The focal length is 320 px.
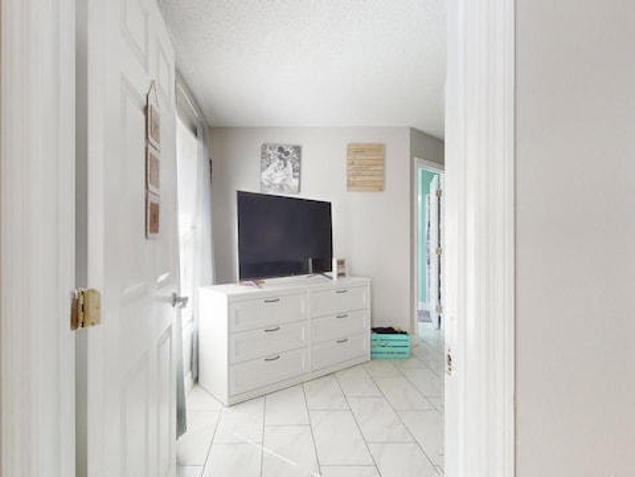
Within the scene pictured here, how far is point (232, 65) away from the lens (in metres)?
2.32

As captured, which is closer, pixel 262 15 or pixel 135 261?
pixel 135 261

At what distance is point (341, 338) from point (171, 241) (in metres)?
2.23

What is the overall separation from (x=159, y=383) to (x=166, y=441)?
293 millimetres

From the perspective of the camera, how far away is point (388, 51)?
2.28 meters

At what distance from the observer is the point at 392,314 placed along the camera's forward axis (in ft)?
12.9

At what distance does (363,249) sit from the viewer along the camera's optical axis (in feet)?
12.7

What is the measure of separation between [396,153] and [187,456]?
3493mm

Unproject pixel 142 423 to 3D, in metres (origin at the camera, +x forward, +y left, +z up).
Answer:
(1.05, 0.61, -0.64)

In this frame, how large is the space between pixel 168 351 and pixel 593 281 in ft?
4.73

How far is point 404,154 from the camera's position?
3889 mm

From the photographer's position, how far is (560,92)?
25.3 inches

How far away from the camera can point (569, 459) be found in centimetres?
63

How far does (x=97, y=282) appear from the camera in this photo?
733mm

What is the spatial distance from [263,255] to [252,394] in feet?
3.83

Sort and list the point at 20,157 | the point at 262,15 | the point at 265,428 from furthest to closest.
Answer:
the point at 265,428 → the point at 262,15 → the point at 20,157

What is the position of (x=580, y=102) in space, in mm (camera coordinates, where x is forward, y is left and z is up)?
(628, -451, 237)

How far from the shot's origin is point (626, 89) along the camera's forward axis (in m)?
0.58

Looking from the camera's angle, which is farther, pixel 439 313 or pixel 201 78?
pixel 439 313

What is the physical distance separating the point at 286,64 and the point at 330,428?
2562 mm

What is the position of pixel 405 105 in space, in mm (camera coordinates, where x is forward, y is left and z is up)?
(3252, -817, 1285)

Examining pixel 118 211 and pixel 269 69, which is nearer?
pixel 118 211

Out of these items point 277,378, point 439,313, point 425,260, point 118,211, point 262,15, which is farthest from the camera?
point 425,260
